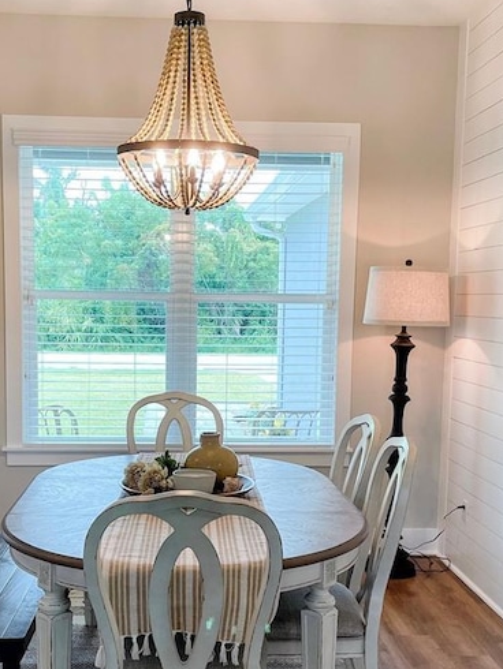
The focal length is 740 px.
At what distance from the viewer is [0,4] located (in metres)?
3.61

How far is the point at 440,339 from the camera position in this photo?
4023 millimetres

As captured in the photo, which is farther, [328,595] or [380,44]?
[380,44]

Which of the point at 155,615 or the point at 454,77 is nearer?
the point at 155,615

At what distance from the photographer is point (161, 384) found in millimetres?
3846

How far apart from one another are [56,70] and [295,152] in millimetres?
1264

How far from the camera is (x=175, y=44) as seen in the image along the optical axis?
235 cm

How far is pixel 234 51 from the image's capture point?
382 cm

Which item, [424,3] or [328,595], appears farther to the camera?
[424,3]

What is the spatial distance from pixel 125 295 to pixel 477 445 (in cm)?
191

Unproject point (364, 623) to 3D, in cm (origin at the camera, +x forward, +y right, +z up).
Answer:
(215, 34, -86)

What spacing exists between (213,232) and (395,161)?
1012 millimetres

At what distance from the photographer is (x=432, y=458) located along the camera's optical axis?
402 cm

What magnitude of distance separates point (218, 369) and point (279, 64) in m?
1.58

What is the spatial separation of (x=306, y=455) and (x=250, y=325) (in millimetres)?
755

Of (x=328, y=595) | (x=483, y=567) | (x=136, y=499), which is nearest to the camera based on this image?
(x=136, y=499)

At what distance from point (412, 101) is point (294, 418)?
175 cm

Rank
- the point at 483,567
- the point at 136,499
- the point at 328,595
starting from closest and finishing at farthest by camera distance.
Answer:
the point at 136,499 → the point at 328,595 → the point at 483,567

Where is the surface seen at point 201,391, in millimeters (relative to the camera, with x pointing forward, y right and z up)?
(3872, -266, -304)

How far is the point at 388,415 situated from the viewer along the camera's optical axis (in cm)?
401

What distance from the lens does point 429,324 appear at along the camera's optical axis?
361 centimetres

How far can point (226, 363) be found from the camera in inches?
153

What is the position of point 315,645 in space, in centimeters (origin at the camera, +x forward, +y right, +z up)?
(191, 17, -83)
